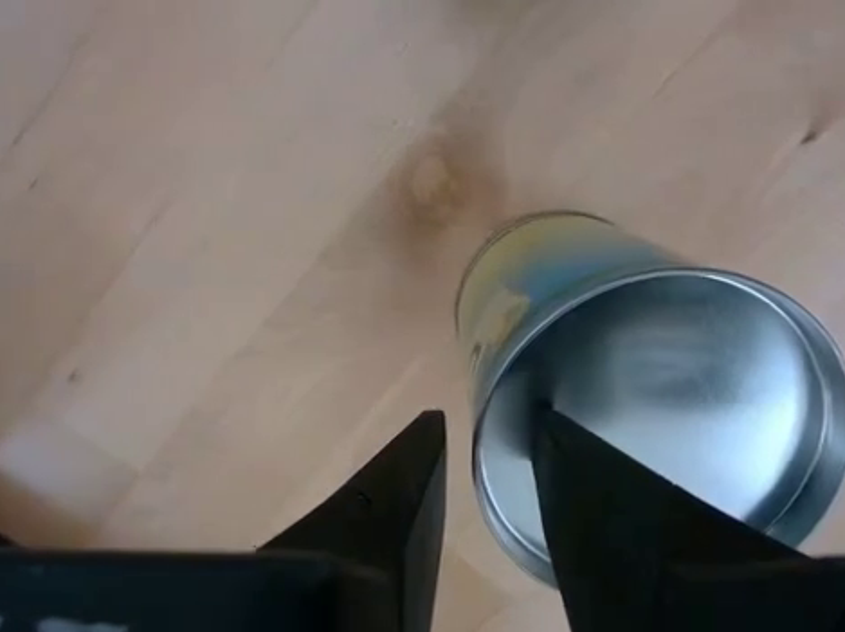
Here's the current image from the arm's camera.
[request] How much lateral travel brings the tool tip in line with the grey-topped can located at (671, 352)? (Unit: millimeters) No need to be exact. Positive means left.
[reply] -35
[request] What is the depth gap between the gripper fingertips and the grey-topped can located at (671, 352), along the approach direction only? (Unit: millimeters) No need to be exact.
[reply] 7
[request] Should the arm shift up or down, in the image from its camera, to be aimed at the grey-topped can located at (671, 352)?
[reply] up
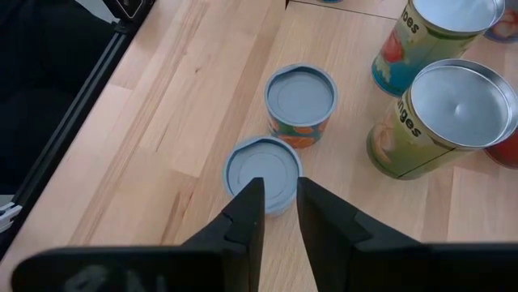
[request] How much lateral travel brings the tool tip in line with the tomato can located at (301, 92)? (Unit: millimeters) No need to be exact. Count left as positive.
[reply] -30
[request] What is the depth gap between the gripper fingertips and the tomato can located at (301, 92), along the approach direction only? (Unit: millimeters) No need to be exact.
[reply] 150
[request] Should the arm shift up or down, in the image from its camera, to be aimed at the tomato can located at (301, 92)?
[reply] up
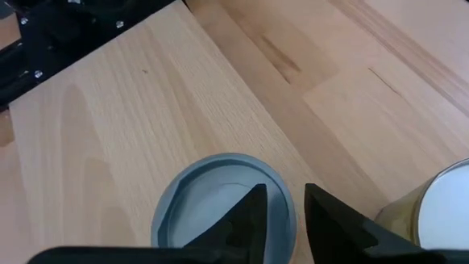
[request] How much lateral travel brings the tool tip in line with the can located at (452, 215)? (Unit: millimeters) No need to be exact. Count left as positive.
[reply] -66
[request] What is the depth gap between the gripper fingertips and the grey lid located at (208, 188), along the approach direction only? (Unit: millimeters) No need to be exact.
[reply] 17
